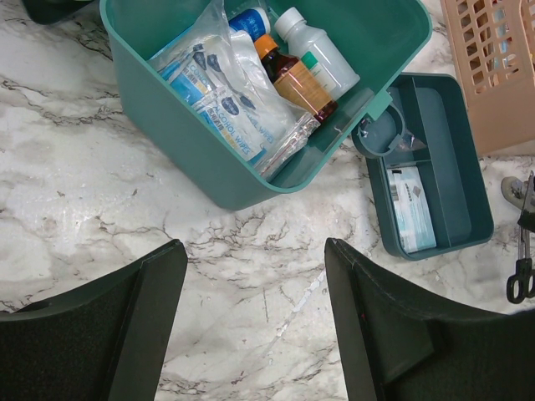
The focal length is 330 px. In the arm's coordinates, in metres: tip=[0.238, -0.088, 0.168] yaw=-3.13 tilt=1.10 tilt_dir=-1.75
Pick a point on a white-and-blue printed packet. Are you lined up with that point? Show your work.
White-and-blue printed packet: pixel (410, 210)
Going straight down, the gripper lands at: (199, 257)
Offset right in the picture: about 0.240 m
Offset up in the picture: about 0.056 m
Picture right, in the arm's axes = (cos(yaw), sin(yaw)) = (cos(-3.13), sin(-3.13)) = (-1.000, -0.012)
Picture up, in the arm's axes = (-sin(yaw), cos(yaw)) = (0.012, -1.000)
Move = offset right * picture right + offset up * picture up = 0.240 * (-1.000, -0.012) + 0.056 * (0.012, -1.000) = (-0.239, -0.059) m
Target = tip + move = (0.238, -0.088) + (-0.239, -0.059) = (-0.001, -0.147) m
Length of the move = sqrt((-0.239)^2 + (-0.059)^2) = 0.246 m
Lined up (within 0.02 m)? 0.246 >= 0.02, so no
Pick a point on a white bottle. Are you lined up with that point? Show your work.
White bottle: pixel (318, 50)
Going straight down, the gripper lands at: (199, 257)
Offset right in the picture: about 0.100 m
Offset up in the picture: about 0.200 m
Picture right, in the arm's axes = (cos(yaw), sin(yaw)) = (cos(-3.13), sin(-3.13)) = (-1.000, -0.012)
Picture up, in the arm's axes = (-sin(yaw), cos(yaw)) = (0.012, -1.000)
Move = offset right * picture right + offset up * picture up = 0.100 * (-1.000, -0.012) + 0.200 * (0.012, -1.000) = (-0.098, -0.201) m
Target = tip + move = (0.238, -0.088) + (-0.098, -0.201) = (0.140, -0.289) m
Length of the move = sqrt((-0.098)^2 + (-0.201)^2) = 0.224 m
Lined up (within 0.02 m)? 0.224 >= 0.02, so no
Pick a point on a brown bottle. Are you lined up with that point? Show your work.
Brown bottle: pixel (292, 79)
Going straight down, the gripper lands at: (199, 257)
Offset right in the picture: about 0.073 m
Offset up in the picture: about 0.163 m
Picture right, in the arm's axes = (cos(yaw), sin(yaw)) = (cos(-3.13), sin(-3.13)) = (-1.000, -0.012)
Picture up, in the arm's axes = (-sin(yaw), cos(yaw)) = (0.012, -1.000)
Move = offset right * picture right + offset up * picture up = 0.073 * (-1.000, -0.012) + 0.163 * (0.012, -1.000) = (-0.071, -0.164) m
Target = tip + move = (0.238, -0.088) + (-0.071, -0.164) = (0.167, -0.252) m
Length of the move = sqrt((-0.071)^2 + (-0.164)^2) = 0.179 m
Lined up (within 0.02 m)? 0.179 >= 0.02, so no
